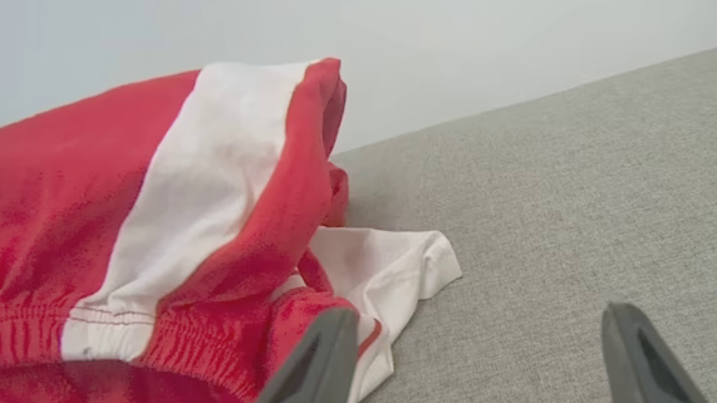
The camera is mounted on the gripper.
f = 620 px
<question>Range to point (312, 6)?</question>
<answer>Around 0.650 m.</answer>
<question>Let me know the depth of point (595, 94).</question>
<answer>The camera is 0.442 m from point (595, 94).</answer>
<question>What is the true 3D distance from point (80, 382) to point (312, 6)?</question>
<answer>That's roughly 0.493 m.</answer>
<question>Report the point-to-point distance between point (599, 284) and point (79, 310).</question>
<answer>About 0.192 m apart.</answer>
